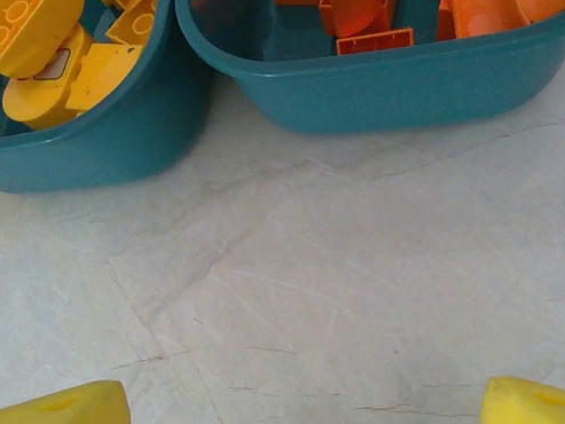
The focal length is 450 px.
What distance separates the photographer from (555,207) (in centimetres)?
17.6

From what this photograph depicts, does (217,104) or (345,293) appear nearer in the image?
(345,293)

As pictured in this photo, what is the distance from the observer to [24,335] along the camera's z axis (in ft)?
0.734

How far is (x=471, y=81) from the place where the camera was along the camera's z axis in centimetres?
16.0

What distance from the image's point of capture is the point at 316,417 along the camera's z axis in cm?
17.2

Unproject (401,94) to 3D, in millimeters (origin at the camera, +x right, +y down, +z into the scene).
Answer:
(44, -44, 168)

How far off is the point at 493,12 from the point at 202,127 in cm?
14.4

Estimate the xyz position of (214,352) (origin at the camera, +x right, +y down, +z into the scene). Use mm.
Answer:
(-29, 61, 193)

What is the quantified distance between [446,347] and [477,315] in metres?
0.017

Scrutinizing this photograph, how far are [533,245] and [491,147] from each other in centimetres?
4.6

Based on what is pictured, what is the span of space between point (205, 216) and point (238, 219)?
0.058ft

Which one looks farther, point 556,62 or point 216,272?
point 216,272

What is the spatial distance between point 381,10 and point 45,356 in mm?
225

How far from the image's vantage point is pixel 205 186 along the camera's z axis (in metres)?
0.226

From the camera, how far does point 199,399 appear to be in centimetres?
18.8

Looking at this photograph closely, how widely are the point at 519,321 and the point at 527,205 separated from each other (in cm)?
4.7

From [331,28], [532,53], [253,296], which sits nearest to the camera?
[532,53]

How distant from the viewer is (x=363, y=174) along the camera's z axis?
205 mm

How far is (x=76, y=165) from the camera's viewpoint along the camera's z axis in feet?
0.665

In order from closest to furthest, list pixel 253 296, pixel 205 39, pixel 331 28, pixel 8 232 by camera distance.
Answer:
pixel 205 39
pixel 253 296
pixel 331 28
pixel 8 232

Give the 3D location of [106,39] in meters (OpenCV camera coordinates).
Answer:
(-0.108, -0.105, 0.282)

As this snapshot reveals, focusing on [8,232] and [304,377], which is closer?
[304,377]

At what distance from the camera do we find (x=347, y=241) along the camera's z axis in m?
0.195
